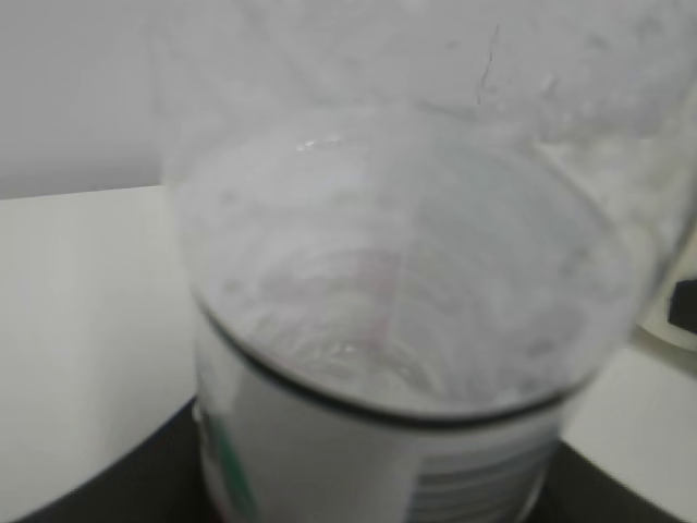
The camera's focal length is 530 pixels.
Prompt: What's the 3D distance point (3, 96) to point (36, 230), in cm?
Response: Looks like 11 cm.

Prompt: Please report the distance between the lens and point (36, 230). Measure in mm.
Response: Somewhere near 286 mm.

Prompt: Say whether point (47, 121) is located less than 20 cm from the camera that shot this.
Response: nope

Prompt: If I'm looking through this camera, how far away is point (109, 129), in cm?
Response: I'd say 36 cm.

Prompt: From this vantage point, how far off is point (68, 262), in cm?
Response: 27 cm or so.

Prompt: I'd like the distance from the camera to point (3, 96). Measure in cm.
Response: It's 33 cm away.

